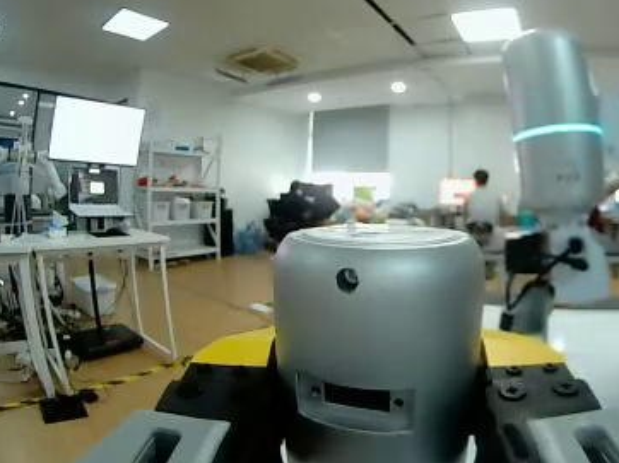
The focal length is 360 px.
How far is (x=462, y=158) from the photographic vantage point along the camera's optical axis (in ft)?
15.513

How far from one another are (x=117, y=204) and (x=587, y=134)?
2332mm

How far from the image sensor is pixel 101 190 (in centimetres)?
197.0

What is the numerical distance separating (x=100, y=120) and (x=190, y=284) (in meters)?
2.172

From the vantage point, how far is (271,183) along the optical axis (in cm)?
608.4

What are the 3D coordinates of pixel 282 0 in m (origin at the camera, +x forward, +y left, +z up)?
(2.647, 0.313, 1.933)

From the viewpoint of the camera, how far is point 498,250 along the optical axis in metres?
1.557

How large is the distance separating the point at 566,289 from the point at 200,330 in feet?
8.376

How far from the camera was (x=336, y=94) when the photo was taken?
5.080 metres

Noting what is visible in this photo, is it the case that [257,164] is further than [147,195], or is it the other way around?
[257,164]

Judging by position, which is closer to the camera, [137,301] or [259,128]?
[137,301]

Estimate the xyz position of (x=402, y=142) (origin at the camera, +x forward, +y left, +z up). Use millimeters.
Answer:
(5183, -1384, 1328)

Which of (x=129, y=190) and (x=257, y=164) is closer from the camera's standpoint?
(x=129, y=190)

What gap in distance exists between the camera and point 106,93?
4.569 m

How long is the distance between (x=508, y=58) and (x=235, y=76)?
16.150 ft

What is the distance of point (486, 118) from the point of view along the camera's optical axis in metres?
4.488

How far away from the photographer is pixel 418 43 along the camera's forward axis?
11.084 feet
